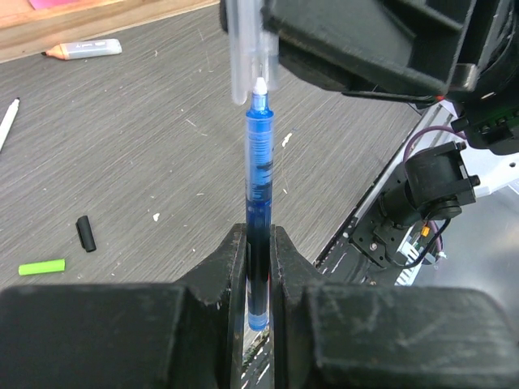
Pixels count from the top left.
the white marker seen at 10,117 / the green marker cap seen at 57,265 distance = 20.2 cm
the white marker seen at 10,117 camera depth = 38.6 cm
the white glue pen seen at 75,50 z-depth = 44.1 cm
